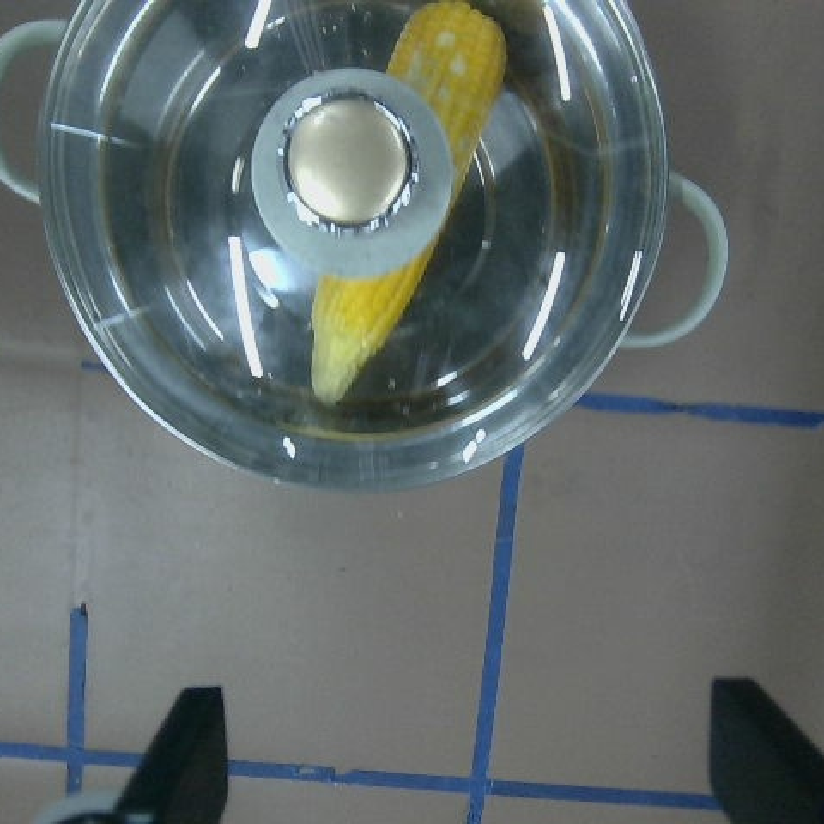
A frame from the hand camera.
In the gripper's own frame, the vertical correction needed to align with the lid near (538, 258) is 4.2 in up.
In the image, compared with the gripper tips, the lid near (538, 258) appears higher.
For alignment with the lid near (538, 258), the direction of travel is right.
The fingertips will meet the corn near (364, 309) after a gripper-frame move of 1.2 in to the left, 3.2 in up and 8.3 in forward.
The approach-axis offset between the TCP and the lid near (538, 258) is 9.5 in.
